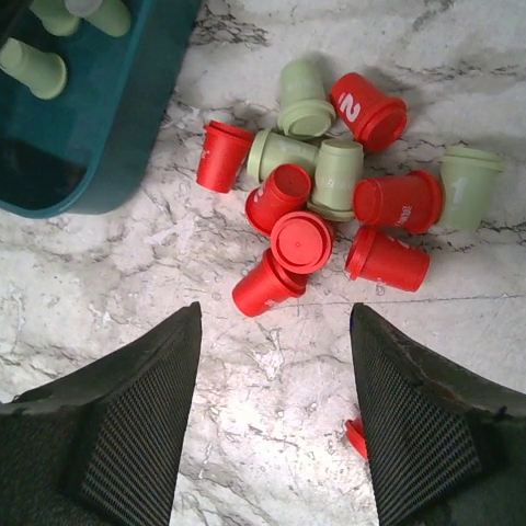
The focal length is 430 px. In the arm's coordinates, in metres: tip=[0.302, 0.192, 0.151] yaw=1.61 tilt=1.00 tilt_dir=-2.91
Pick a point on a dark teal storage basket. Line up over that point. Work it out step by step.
Dark teal storage basket: pixel (36, 158)
Spot straight below the gripper: (336, 311)
Offset right in the image ~ -0.244 m
Offset up in the image ~ 0.126 m
Image right, in the arm's axes = (cos(yaw), sin(yaw)) = (cos(1.61), sin(1.61)) = (-0.039, 0.999)
Image up, in the arm's axes = (-sin(yaw), cos(yaw)) = (-0.999, -0.039)
Move = offset right * image right + offset up * image up = -0.244 * (-0.039, 0.999) + 0.126 * (-0.999, -0.039) = (-0.116, -0.249) m
New position = tip + move = (0.302, 0.192) + (-0.116, -0.249) = (0.186, -0.057) m
Length of the move = sqrt((-0.116)**2 + (-0.249)**2) = 0.275 m
Lined up already (within 0.02 m)? 0.275 >= 0.02, so no
